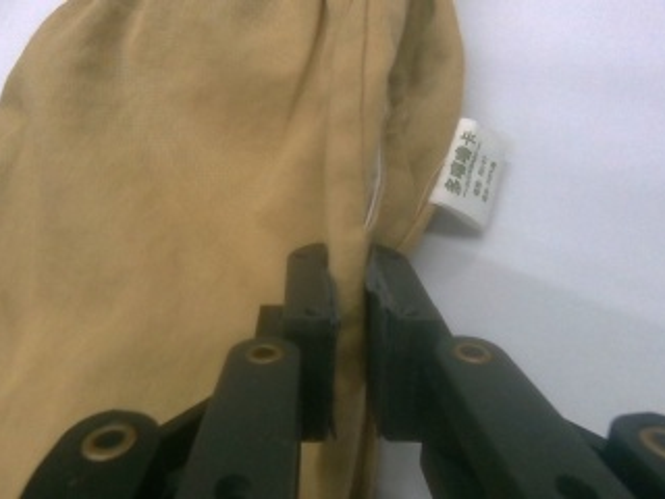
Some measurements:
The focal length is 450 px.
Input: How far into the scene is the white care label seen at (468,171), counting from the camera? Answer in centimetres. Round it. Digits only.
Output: 11
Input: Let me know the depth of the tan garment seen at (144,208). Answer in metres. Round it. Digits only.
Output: 0.13
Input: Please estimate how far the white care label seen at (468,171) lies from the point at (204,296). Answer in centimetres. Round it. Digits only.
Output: 7
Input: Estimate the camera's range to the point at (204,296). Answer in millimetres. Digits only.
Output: 110
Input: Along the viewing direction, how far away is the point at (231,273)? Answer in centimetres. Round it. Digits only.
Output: 11
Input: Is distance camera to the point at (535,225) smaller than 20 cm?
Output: Yep
